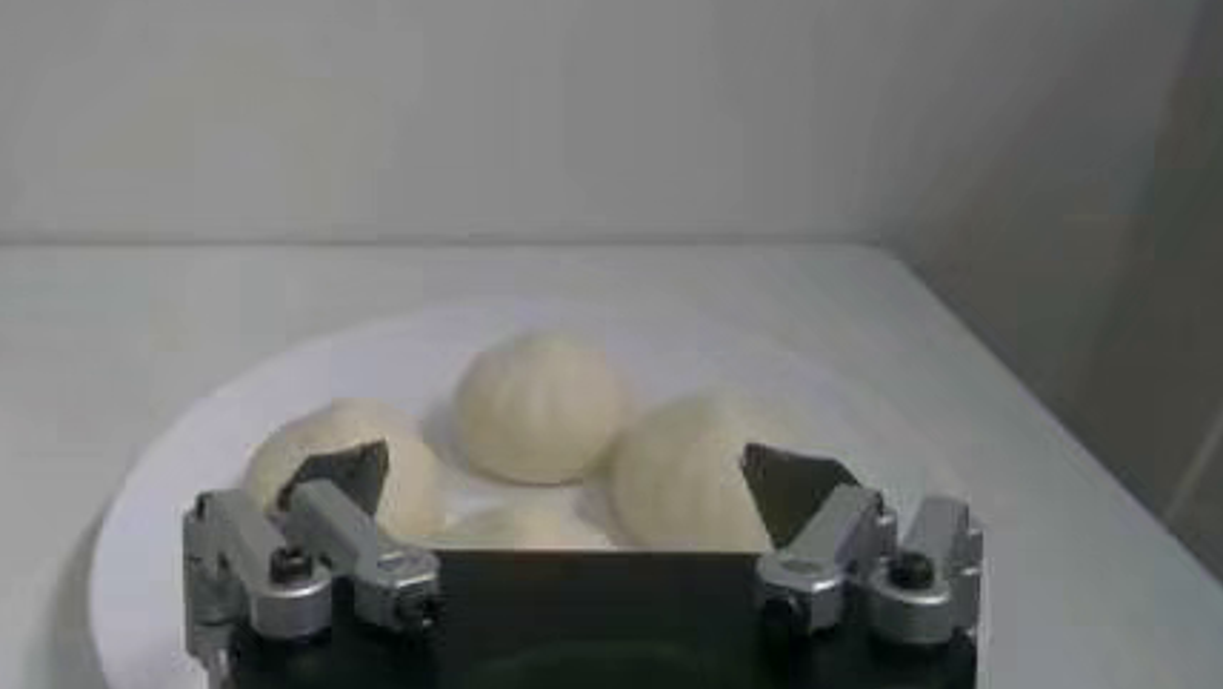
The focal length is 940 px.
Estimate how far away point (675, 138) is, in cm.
59.9
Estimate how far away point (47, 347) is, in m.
0.51
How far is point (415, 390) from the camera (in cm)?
44.1
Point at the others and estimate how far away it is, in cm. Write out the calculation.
Pixel: (544, 404)
Opposite edges: (455, 408), (632, 408)
Span in pixels = 632 - 455 = 177 px
Real span ≈ 7.4 cm
Depth = focal length · real span / span in pixels = 940 · 7.4 / 177 = 39.3 cm
